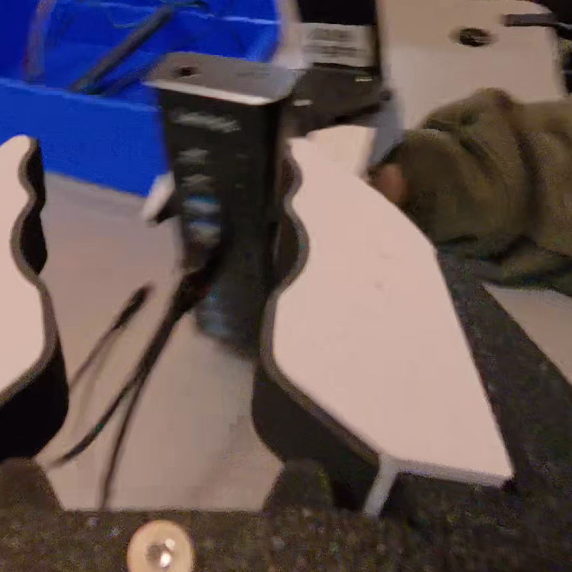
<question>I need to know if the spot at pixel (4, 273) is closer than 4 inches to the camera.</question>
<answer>Yep.</answer>
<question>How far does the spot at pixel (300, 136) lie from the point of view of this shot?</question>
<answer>11.7 inches.</answer>
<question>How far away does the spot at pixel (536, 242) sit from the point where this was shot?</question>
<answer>13.6 inches.</answer>
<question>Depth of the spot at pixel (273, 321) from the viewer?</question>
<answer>3.2 inches.</answer>
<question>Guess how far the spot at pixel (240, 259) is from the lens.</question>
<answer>9.4 inches.</answer>
